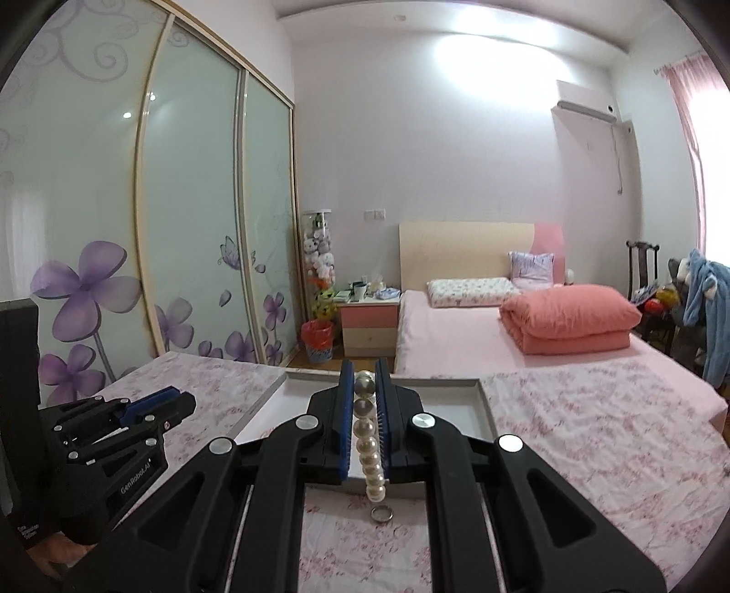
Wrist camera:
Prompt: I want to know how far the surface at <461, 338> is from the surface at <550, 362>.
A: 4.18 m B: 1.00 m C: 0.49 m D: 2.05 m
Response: C: 0.49 m

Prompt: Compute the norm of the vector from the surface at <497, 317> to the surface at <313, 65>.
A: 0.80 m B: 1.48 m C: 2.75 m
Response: C: 2.75 m

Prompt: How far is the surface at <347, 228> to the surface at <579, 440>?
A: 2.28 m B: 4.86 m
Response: A: 2.28 m

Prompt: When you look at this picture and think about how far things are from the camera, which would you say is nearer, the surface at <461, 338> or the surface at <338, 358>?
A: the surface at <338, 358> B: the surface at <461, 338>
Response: B: the surface at <461, 338>

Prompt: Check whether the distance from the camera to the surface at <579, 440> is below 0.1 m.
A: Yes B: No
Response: B: No

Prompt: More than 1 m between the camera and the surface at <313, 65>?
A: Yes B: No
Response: A: Yes

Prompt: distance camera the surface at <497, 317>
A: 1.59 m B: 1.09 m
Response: A: 1.59 m

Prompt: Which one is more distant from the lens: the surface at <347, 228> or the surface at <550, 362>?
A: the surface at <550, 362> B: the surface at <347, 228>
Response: B: the surface at <347, 228>

